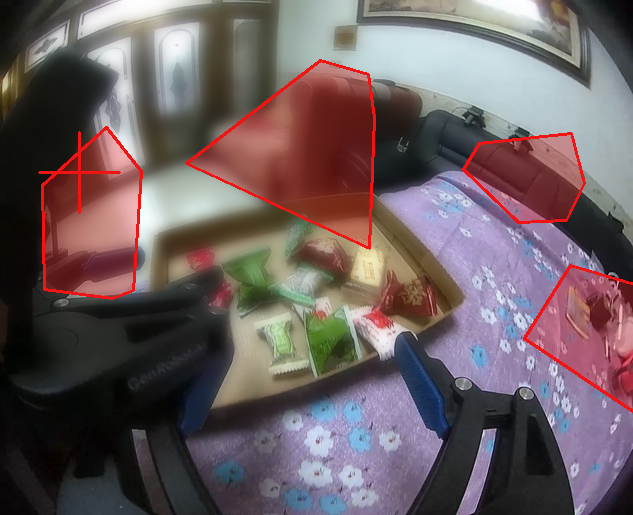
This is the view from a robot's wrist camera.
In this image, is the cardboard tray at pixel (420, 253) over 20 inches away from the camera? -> No
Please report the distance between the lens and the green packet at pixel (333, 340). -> 7.0 inches
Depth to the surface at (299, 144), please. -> 47.0 inches
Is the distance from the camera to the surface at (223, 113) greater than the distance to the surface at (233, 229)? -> Yes
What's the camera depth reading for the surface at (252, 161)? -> 65.2 inches
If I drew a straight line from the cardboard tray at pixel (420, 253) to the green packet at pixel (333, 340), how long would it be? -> 6.6 inches
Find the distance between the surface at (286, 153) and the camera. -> 57.4 inches
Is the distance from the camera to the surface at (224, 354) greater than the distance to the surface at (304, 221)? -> No
